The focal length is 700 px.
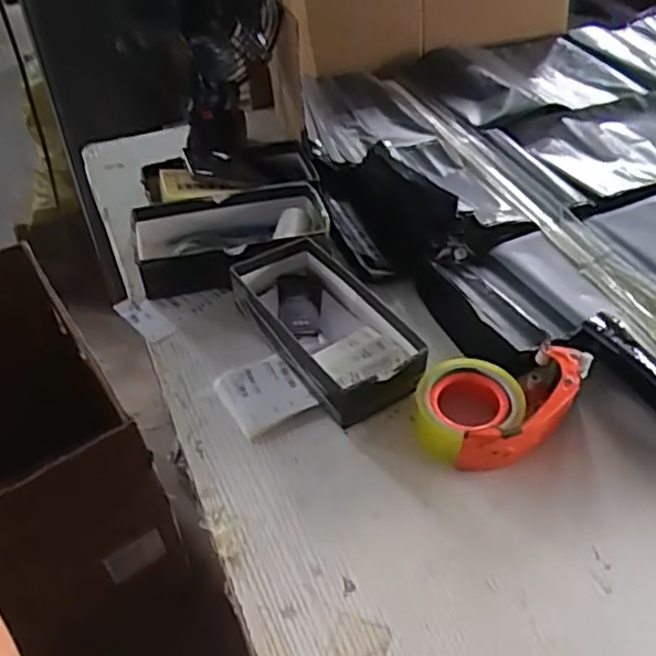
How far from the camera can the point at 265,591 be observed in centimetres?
55.4

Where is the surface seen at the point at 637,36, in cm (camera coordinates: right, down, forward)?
(58.2, -54.6, 130.5)

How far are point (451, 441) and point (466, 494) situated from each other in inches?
1.86

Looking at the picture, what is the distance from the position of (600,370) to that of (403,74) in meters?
0.757

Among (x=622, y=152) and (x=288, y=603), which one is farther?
(x=622, y=152)

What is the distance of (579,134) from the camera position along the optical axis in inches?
40.40

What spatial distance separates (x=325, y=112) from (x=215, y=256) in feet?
1.392

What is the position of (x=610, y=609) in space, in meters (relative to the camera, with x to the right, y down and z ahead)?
(0.216, 0.216, 0.533)

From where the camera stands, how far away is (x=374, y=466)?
0.635 m

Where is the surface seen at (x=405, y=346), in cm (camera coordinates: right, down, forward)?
(7.8, 1.8, 69.3)

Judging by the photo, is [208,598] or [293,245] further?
[208,598]

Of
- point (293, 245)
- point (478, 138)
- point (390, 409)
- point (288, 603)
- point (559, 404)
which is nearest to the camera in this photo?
point (288, 603)

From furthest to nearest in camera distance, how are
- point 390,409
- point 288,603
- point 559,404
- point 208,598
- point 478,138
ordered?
point 208,598, point 478,138, point 390,409, point 559,404, point 288,603

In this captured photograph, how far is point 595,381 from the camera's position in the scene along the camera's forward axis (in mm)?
657

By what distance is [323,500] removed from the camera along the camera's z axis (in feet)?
2.013

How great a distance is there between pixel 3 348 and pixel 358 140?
0.769 meters

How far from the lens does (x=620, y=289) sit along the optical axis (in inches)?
29.51

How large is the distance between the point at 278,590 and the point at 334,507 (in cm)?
8.7

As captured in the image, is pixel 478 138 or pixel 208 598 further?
pixel 208 598

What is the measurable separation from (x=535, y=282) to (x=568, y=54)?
0.601 meters

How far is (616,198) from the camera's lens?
874 mm

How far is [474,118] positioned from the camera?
3.399ft

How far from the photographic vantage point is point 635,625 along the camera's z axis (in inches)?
20.64
